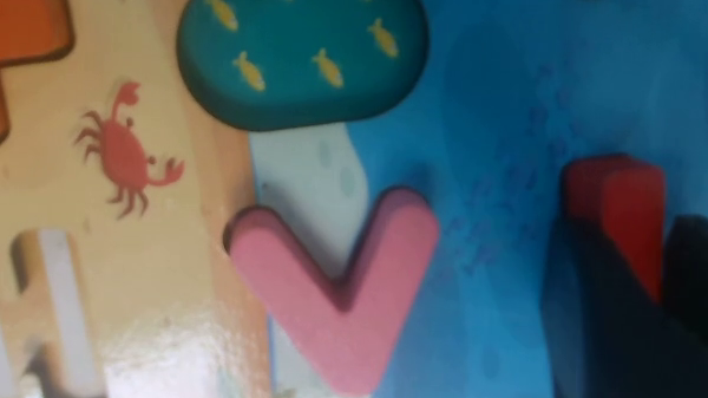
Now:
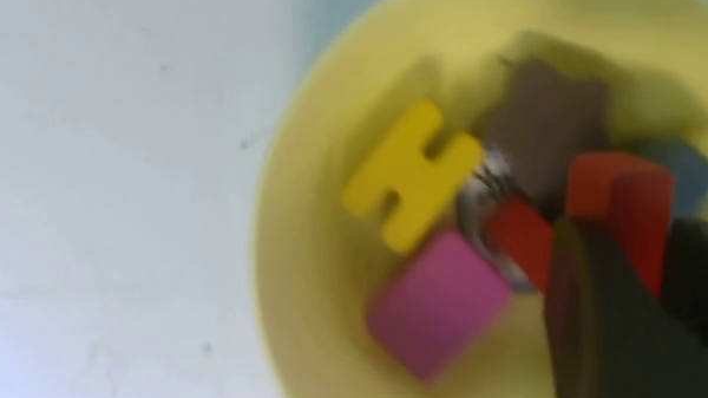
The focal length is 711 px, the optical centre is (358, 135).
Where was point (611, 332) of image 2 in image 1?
on the gripper
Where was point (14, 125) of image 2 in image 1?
out of view
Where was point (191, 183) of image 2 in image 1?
out of view
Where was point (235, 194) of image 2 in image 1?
out of view
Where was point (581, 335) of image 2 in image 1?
on the gripper
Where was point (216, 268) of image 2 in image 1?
out of view
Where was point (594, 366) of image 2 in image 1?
on the gripper
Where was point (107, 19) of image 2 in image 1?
out of view
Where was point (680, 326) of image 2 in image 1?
on the gripper
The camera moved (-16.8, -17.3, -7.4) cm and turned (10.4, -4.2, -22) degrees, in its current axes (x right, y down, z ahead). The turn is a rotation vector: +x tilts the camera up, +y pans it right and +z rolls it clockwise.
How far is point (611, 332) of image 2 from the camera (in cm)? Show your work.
Same point in image 1: it moves with the camera, so can't triangulate
Estimated depth ≈ 7.5 cm
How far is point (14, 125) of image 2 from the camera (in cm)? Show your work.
Same point in image 1: out of view, so can't triangulate
Estimated depth ≈ 20.0 cm
